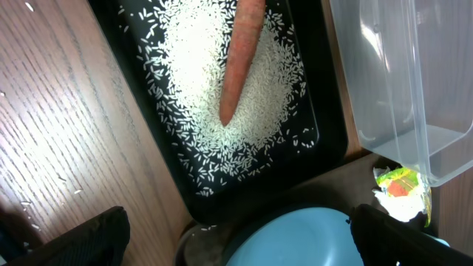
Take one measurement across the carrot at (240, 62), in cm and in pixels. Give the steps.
Actual size ≈ 2.2 cm
Opposite edges: (228, 60), (250, 64)
Size in the image = √((250 − 228)² + (64 − 60)²) = 22 px
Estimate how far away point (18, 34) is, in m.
0.192
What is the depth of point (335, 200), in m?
0.337
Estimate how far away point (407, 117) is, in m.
0.229
